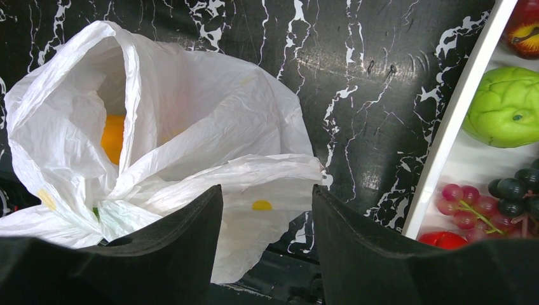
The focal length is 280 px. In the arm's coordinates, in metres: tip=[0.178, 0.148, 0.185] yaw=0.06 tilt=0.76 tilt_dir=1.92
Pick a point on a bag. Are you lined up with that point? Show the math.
Bag: at (216, 131)
Where the gripper would land if lowered straight down: (271, 185)
Error right in the image ≈ -0.045 m
Error up in the image ≈ 0.029 m
Image right, in the arm's axes = (cos(yaw), sin(yaw)) = (cos(0.06), sin(0.06)) = (0.998, 0.060)
Image up, in the arm's axes = (-sin(yaw), cos(yaw)) = (-0.060, 0.998)
Move = error right × image right + error up × image up = -0.045 × (0.998, 0.060) + 0.029 × (-0.060, 0.998) = (-0.047, 0.026) m
New position = tip + move = (0.178, 0.148) + (-0.047, 0.026) = (0.131, 0.174) m
Distance to move = √((-0.047)² + 0.026²) = 0.054 m
Lined up (within 0.02 m)? 0.054 ≥ 0.02, so no
